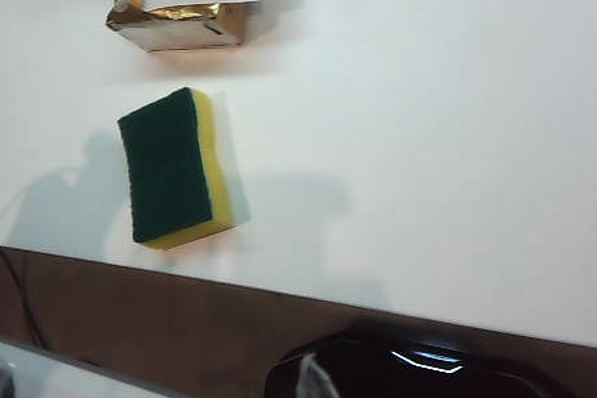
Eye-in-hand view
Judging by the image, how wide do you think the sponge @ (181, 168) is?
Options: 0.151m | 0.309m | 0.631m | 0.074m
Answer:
0.074m
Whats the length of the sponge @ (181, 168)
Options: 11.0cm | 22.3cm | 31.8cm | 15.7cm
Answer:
11.0cm
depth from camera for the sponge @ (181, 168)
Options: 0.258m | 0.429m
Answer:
0.429m
